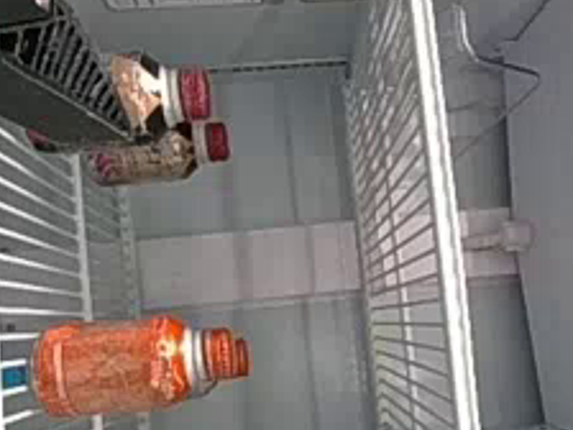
**Question:** Which horizontal direction must the orange-capped bottle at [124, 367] itself travel to be centred in the picture?
**Answer:** right

**Question:** is the orange-capped bottle narrow enough for a gripper opening of 3 cm? True or false?
**Answer:** false

